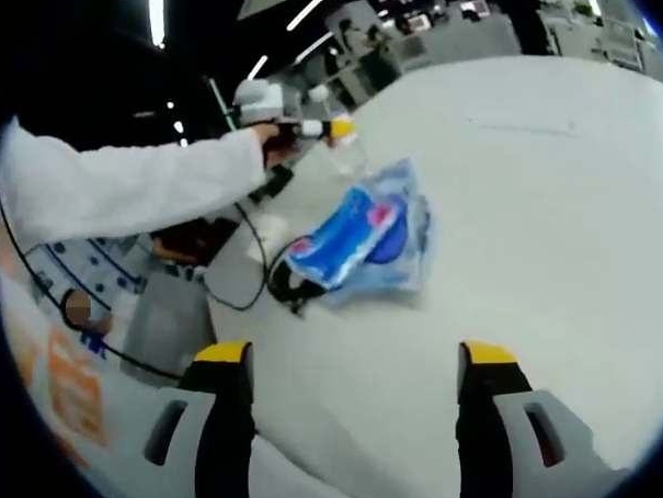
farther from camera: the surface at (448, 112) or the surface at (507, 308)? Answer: surface at (448, 112)
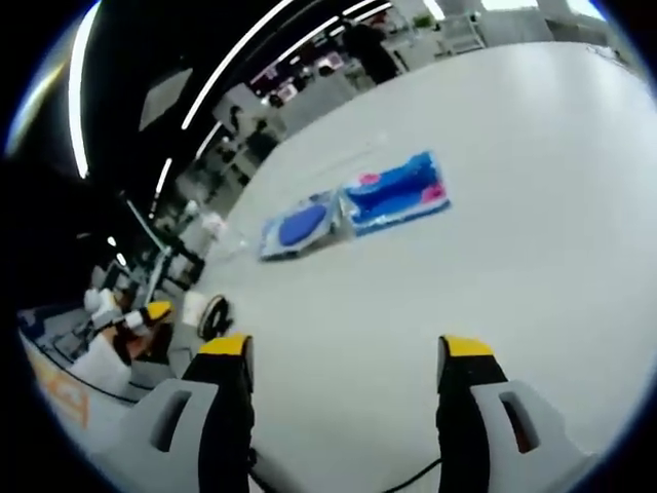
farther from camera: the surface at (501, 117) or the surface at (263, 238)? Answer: surface at (263, 238)
